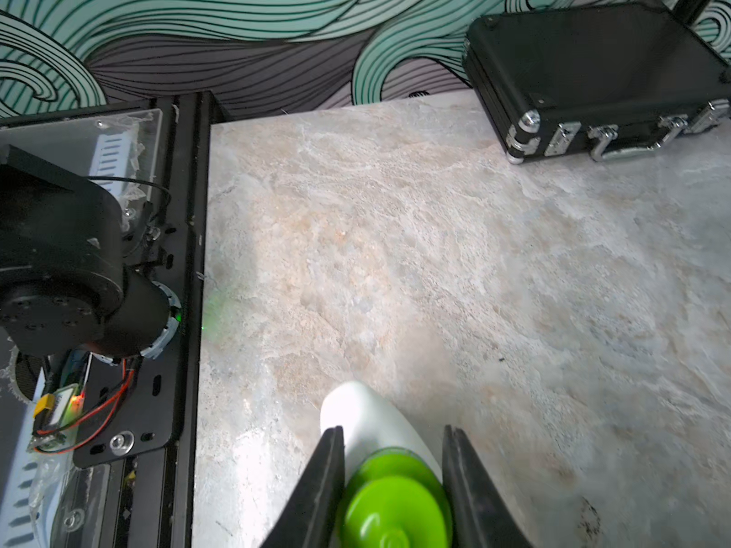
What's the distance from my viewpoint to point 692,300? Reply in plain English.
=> The z-distance from the camera to point 692,300 is 0.289 m.
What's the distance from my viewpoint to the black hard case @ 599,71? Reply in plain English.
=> The z-distance from the camera to the black hard case @ 599,71 is 0.353 m.
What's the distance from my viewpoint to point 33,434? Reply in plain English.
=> The z-distance from the camera to point 33,434 is 0.244 m.
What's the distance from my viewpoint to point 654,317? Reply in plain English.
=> The z-distance from the camera to point 654,317 is 0.283 m.
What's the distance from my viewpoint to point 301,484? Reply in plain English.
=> The z-distance from the camera to point 301,484 is 0.066 m.
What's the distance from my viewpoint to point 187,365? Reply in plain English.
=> The z-distance from the camera to point 187,365 is 0.280 m.
